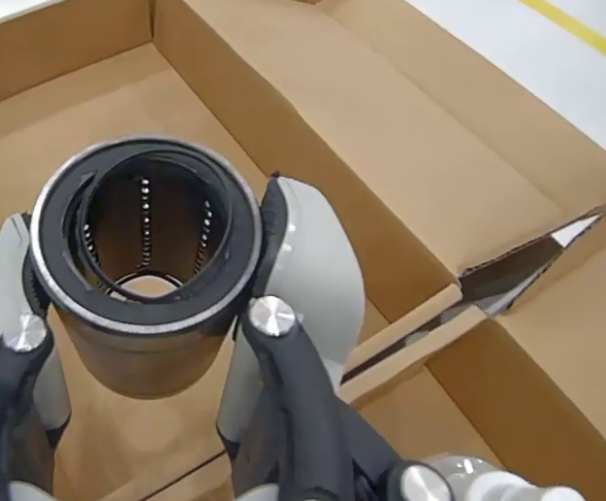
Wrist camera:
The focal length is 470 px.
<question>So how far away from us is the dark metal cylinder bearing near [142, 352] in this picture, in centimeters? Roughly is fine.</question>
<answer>It's roughly 10 centimeters from the lens.</answer>
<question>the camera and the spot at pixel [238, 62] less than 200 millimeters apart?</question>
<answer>No.</answer>
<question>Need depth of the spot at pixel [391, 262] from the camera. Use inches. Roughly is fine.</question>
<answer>11 inches.</answer>
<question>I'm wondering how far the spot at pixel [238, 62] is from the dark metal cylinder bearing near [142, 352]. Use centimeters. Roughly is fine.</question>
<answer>Somewhere around 26 centimeters.</answer>
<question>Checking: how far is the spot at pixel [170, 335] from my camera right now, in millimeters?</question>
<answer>It's 93 millimeters away.</answer>
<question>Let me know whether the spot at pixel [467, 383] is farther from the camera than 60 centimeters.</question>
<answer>No.</answer>
